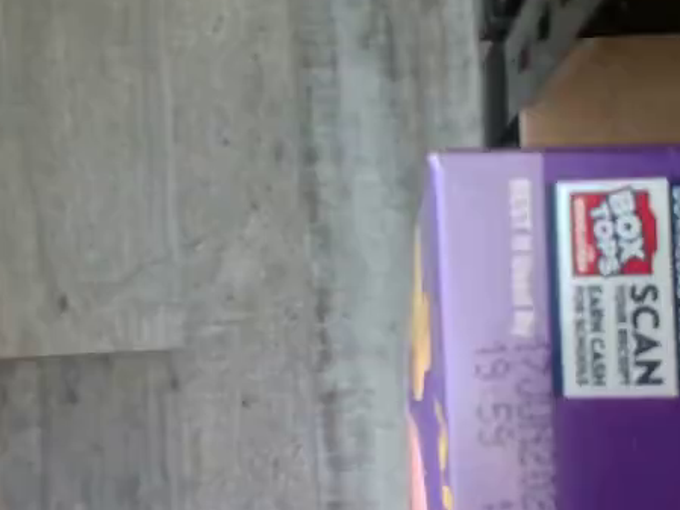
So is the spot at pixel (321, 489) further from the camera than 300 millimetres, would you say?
yes
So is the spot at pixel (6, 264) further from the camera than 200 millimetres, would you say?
yes
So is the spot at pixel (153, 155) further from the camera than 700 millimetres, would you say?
no
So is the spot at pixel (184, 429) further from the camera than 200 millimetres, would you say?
yes
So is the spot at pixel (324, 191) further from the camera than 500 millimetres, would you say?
no
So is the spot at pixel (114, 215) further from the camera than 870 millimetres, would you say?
no
